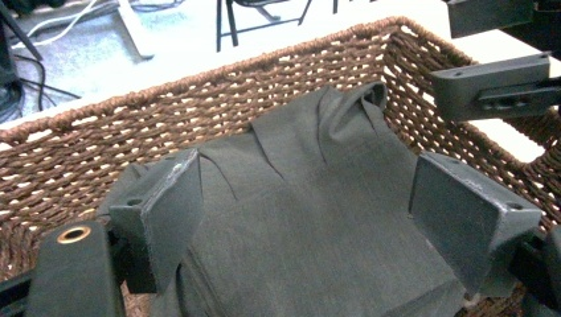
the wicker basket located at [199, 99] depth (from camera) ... 22.8 centimetres
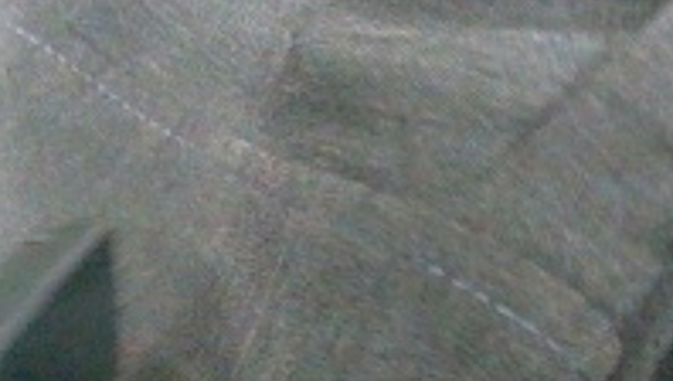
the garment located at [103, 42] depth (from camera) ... 12.6 centimetres
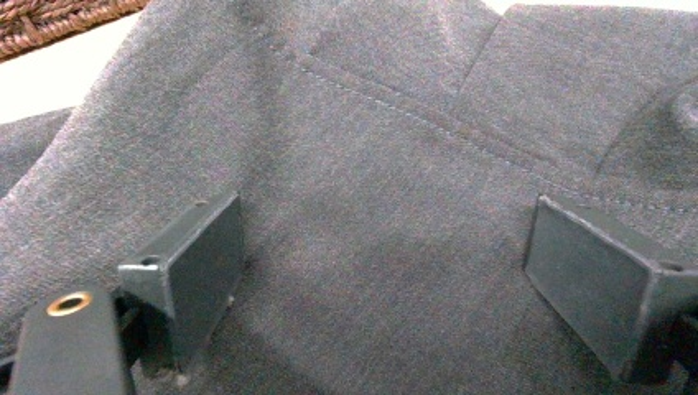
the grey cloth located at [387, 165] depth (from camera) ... 11.2 centimetres
